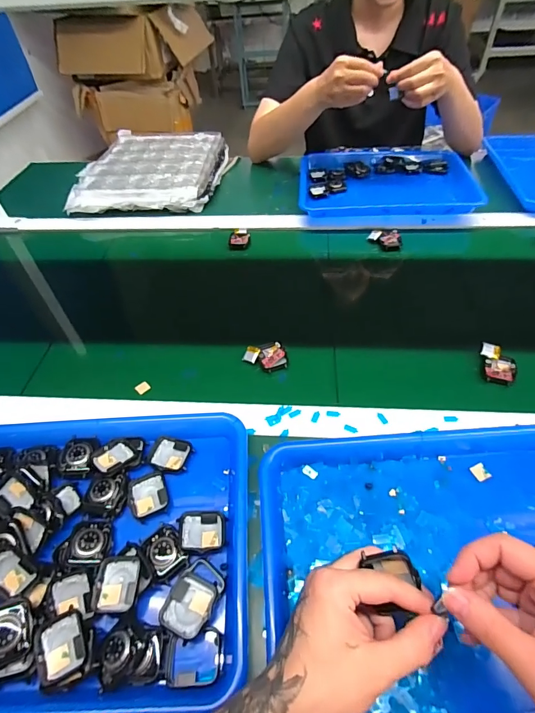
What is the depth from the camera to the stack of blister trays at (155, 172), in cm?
87.1
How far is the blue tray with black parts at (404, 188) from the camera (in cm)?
80.8
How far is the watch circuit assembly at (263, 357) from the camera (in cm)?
51.0
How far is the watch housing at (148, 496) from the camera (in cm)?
39.0
